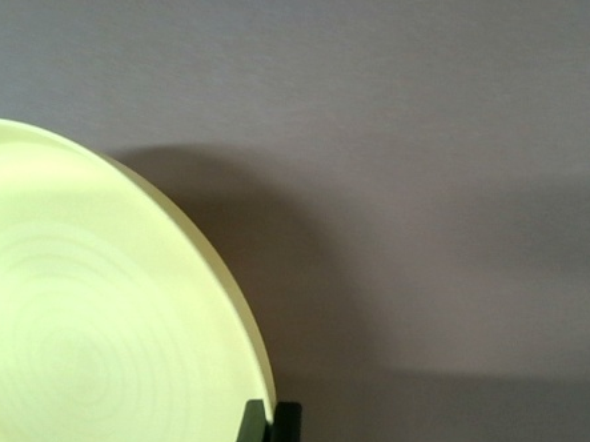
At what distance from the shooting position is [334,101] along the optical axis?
0.616ft

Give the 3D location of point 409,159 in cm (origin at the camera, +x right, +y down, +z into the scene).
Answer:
(4.1, -2.2, 18.3)

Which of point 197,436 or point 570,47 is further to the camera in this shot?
point 197,436

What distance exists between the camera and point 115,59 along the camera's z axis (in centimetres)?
21.0

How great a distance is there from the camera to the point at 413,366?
193 mm

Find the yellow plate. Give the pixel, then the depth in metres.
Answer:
(55, 340), 0.202 metres

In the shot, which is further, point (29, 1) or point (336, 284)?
point (29, 1)

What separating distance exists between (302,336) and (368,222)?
53mm

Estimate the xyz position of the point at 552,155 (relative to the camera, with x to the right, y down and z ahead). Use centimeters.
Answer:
(8.6, -2.2, 17.0)

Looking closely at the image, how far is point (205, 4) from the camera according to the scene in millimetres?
196

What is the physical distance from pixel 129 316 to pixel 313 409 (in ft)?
0.269

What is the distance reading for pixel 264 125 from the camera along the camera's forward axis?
19.7 cm

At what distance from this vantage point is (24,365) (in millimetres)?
209

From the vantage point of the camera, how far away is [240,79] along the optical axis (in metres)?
0.197

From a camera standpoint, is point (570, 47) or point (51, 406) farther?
point (51, 406)

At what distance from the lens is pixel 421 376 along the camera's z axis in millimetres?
192

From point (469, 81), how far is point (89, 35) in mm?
148

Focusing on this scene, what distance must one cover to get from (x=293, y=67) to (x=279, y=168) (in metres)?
0.037
